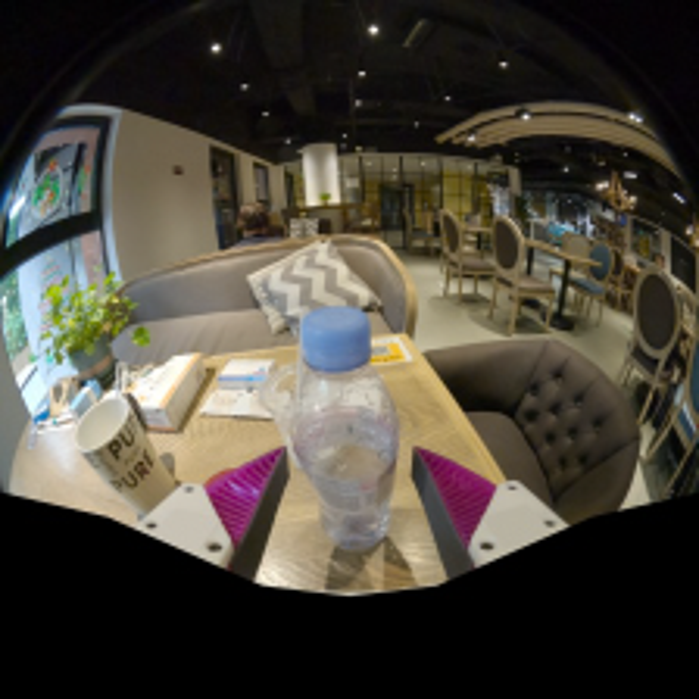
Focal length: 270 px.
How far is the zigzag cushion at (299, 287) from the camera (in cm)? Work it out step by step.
Actual size: about 41.5 cm
Opposite edges: (264, 297), (352, 274)
Apparent size = sqrt((352 - 264)^2 + (297 - 274)^2) = 91 px
Depth = focal length * actual size / apparent size = 270 * 41.5 / 91 = 123.1 cm
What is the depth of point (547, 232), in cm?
471.7
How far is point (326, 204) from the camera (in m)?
4.374
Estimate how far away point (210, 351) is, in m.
1.056
